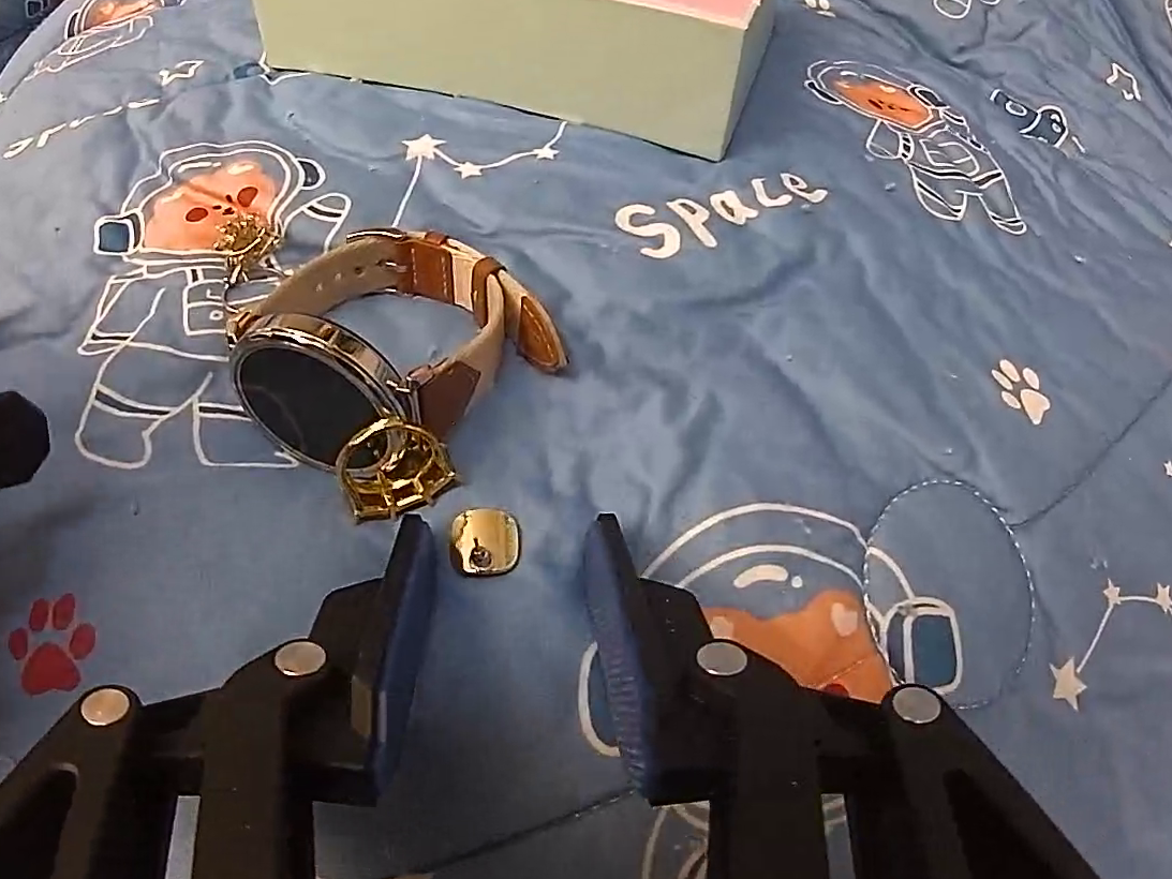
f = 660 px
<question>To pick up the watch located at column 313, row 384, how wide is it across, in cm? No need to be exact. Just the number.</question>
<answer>6</answer>
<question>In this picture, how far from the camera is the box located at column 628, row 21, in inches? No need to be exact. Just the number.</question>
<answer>7</answer>
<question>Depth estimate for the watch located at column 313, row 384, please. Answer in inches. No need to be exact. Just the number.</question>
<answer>5</answer>
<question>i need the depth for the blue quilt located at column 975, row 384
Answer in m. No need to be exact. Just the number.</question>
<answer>0.14</answer>
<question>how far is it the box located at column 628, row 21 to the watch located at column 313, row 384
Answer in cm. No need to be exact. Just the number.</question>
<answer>14</answer>
